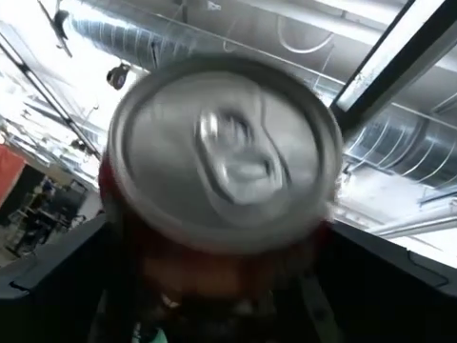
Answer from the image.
What vertical jog, in the end effector's frame, puts the fingertips in line with the silver lid located at [225, 153]?
3.4 cm up
